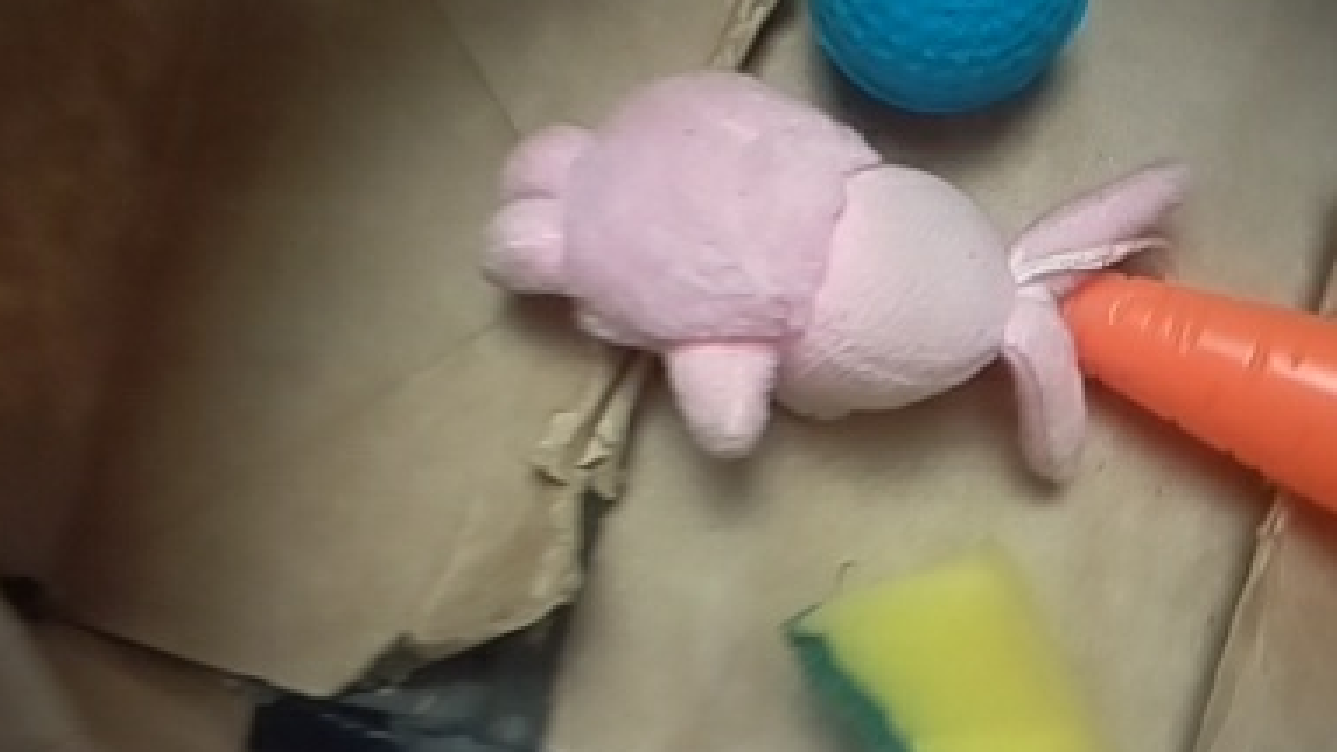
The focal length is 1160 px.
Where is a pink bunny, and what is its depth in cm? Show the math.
Location: (726, 232)
Opposite edges: (499, 215), (1067, 338)
Span in the image = √((1067 − 499)² + (338 − 215)²) = 581 px
Real span ≈ 8.2 cm
Depth = focal length × real span ÷ span in the image = 1160 × 8.2 ÷ 581 = 16.4 cm
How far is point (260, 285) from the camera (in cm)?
18.9
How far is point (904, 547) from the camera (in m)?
0.186
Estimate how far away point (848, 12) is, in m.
0.164
